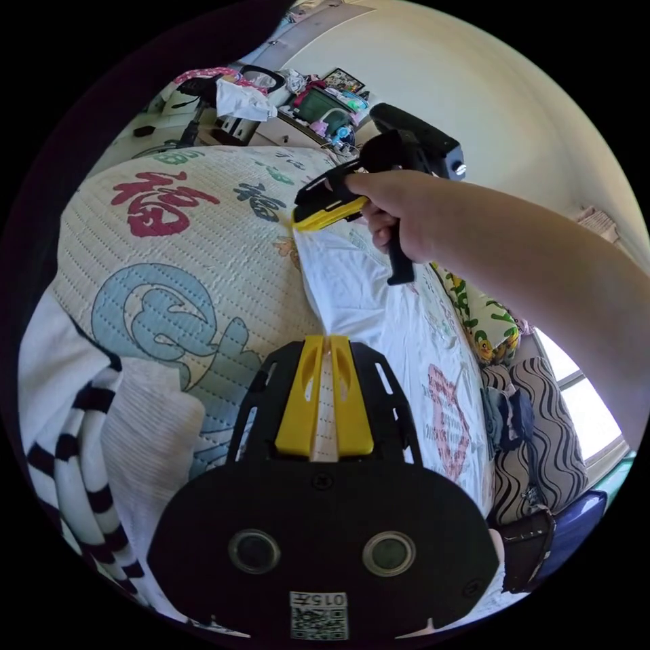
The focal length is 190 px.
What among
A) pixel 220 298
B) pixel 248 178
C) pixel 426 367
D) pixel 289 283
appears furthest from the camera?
pixel 426 367

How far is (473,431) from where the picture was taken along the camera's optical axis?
1.416 feet

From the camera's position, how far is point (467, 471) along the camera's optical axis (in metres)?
0.30

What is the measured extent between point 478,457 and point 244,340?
73.6 centimetres

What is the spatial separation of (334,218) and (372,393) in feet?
0.69

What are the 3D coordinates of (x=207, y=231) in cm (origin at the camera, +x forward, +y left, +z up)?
(15.9, 11.9, 9.6)

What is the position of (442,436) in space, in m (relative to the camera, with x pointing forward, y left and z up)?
(0.277, -0.220, -0.206)

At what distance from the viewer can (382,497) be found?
0.126 feet

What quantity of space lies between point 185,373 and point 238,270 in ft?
0.34

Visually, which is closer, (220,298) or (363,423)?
(363,423)

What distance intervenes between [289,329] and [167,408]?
4.66 inches

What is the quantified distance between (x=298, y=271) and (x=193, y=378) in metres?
0.16

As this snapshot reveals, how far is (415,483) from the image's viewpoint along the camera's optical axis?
41 mm

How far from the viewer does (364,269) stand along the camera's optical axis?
0.34m

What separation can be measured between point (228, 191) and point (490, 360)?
1664mm

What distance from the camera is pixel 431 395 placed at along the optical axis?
1.004 feet

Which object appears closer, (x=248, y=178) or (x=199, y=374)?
(x=199, y=374)

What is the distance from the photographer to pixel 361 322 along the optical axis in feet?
0.82

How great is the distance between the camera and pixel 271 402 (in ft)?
0.24

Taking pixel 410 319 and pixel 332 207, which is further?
pixel 410 319

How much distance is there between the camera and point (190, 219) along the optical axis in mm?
151

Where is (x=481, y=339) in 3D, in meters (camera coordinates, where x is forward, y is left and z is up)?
(0.998, -1.027, -0.088)

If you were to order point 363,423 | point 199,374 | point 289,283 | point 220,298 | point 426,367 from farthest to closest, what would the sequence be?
1. point 426,367
2. point 289,283
3. point 220,298
4. point 199,374
5. point 363,423
